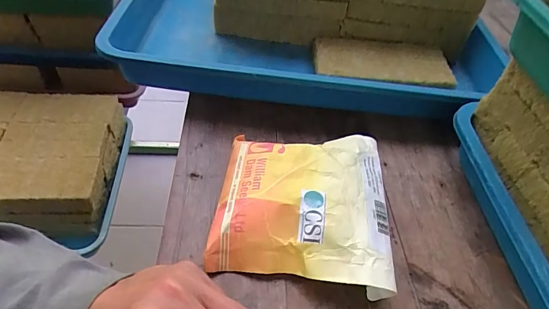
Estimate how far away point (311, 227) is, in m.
0.265
